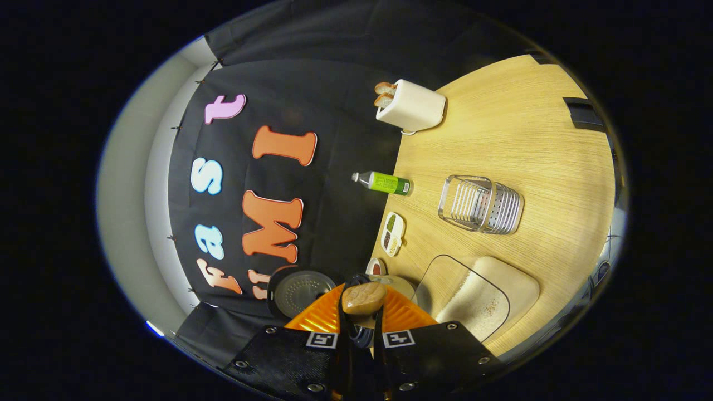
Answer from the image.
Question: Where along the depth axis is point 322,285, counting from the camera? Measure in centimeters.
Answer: 48.4cm

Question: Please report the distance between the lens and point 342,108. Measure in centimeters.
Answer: 68.9cm

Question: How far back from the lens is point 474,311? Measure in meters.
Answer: 0.193m

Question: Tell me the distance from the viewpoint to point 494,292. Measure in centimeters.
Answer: 17.1cm

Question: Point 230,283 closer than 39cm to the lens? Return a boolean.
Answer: False

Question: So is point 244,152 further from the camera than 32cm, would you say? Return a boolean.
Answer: True

